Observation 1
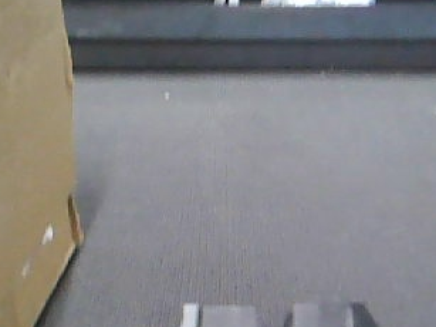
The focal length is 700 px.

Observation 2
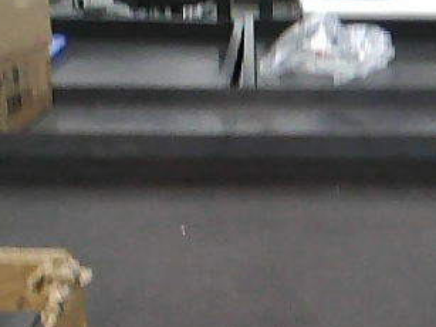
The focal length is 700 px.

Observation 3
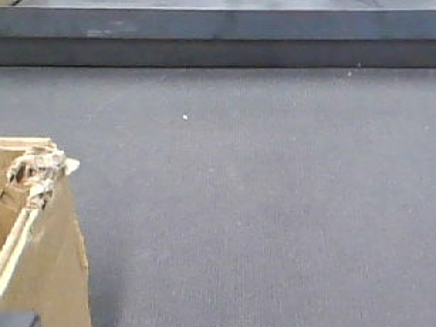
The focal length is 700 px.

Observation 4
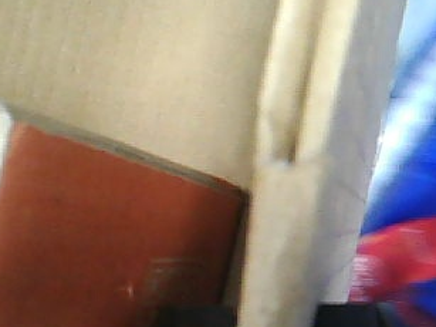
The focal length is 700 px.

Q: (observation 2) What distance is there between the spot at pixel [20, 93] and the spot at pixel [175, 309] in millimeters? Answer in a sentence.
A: The spot at pixel [20, 93] and the spot at pixel [175, 309] sit about 466 mm from each other.
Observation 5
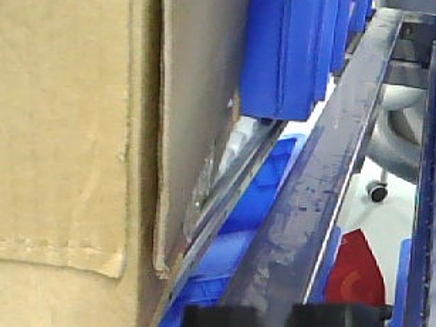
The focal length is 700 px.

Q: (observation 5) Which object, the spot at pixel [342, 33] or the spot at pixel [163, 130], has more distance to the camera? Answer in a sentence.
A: Between the spot at pixel [342, 33] and the spot at pixel [163, 130], the greater distance from the camera belongs to the spot at pixel [342, 33].
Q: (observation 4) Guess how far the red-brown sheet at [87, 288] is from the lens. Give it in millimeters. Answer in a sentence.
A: The camera sees the red-brown sheet at [87, 288] at a depth of 115 mm.
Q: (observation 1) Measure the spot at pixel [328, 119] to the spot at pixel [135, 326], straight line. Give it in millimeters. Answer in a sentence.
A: The segment joining the spot at pixel [328, 119] and the spot at pixel [135, 326] has a length of 398 mm.
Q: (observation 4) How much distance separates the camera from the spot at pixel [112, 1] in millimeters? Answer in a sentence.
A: The distance between the lens and the spot at pixel [112, 1] is 288 mm.
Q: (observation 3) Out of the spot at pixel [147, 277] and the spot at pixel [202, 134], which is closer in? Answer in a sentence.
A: The nearer to the camera, of the spot at pixel [147, 277] and the spot at pixel [202, 134], is the spot at pixel [147, 277].
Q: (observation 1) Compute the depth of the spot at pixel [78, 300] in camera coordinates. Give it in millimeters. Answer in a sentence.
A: Seen from the camera, the spot at pixel [78, 300] lies at a depth of 425 mm.
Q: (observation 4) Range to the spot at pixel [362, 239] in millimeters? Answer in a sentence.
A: Judging by eye, the spot at pixel [362, 239] is 503 mm from the camera.
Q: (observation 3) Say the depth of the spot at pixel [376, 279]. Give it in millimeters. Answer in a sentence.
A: From where the picture was taken, the spot at pixel [376, 279] is about 562 mm away.
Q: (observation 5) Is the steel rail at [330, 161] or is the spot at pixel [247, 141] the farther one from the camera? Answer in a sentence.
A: Checking the steel rail at [330, 161] against the spot at pixel [247, 141], the farther from the camera turns out to be the spot at pixel [247, 141].
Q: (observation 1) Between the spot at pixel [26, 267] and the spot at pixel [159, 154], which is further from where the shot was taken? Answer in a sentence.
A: Of the spot at pixel [159, 154] and the spot at pixel [26, 267], the one with the larger depth is the spot at pixel [159, 154].
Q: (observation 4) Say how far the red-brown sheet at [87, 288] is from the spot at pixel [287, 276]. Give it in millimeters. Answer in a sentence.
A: Taking depth into account, the red-brown sheet at [87, 288] and the spot at pixel [287, 276] are 39 mm apart.
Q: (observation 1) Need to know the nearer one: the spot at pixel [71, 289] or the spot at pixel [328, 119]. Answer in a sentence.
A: Looking at the spot at pixel [71, 289] and the spot at pixel [328, 119], the camera sits closer to the spot at pixel [71, 289].
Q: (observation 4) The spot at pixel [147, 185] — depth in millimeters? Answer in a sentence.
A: The spot at pixel [147, 185] appears at a camera distance of 129 mm.
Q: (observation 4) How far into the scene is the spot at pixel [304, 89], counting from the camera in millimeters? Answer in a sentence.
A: The camera is separated from the spot at pixel [304, 89] by 96 mm.
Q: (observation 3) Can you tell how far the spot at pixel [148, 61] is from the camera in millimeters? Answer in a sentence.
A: The distance between the lens and the spot at pixel [148, 61] is 871 mm.
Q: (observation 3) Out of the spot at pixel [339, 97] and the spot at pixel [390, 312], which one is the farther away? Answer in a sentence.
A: Seen from the camera, of the spot at pixel [339, 97] and the spot at pixel [390, 312] the further one is the spot at pixel [339, 97].
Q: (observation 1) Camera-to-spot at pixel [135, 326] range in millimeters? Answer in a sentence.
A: The estimated depth of the spot at pixel [135, 326] from the camera is 398 mm.
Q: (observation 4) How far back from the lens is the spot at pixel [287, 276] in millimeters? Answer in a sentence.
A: The spot at pixel [287, 276] sits 91 mm from the camera.
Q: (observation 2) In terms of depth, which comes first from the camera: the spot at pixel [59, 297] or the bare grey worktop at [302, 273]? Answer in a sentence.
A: For the spot at pixel [59, 297] versus the bare grey worktop at [302, 273], closer to the camera is the spot at pixel [59, 297].
